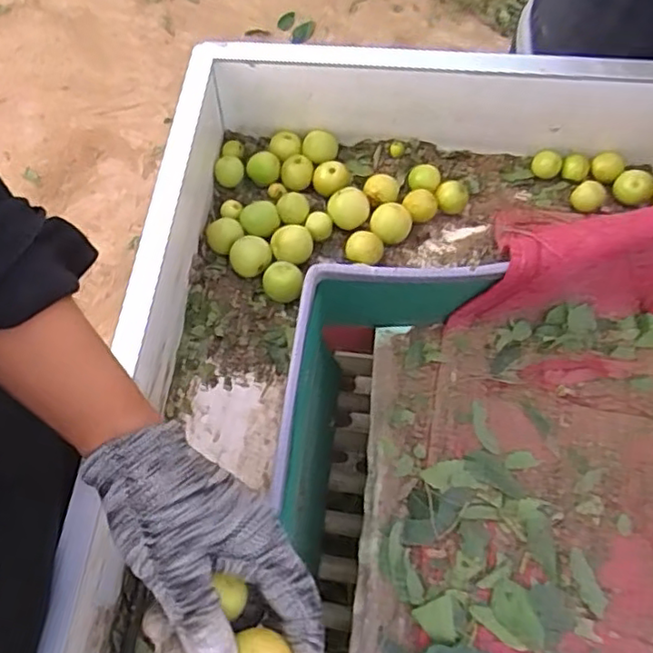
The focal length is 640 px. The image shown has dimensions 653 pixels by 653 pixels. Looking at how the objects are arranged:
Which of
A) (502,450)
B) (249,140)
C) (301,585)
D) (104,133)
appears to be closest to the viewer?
(301,585)

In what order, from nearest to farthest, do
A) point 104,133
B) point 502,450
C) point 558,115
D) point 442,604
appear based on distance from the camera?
1. point 442,604
2. point 502,450
3. point 558,115
4. point 104,133

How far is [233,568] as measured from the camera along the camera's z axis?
29.0cm

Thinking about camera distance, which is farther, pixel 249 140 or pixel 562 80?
pixel 249 140

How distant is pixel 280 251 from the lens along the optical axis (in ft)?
1.842

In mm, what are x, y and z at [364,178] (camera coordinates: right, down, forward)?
(33, -138, 602)

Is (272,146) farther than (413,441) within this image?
Yes

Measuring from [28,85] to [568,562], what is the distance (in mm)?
1511

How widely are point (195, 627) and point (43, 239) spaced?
7.54 inches

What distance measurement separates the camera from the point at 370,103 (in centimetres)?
57.1

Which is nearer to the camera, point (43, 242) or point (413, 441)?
point (43, 242)

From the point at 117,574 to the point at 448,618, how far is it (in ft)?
0.750

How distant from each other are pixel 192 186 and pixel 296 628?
39.4cm

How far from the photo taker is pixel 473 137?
59.6cm

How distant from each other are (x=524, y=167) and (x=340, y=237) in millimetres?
179

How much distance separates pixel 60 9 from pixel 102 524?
1612 millimetres

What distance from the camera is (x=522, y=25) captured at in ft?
2.451

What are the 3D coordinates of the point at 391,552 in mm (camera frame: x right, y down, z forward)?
(45, 165, 480)

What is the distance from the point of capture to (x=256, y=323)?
1.809 feet

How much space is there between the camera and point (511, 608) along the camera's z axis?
0.458 metres

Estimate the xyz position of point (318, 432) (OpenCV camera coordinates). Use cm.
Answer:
(-0.9, 9.6, 58.3)

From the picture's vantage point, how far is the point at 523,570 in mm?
469

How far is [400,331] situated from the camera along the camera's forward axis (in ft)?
1.793
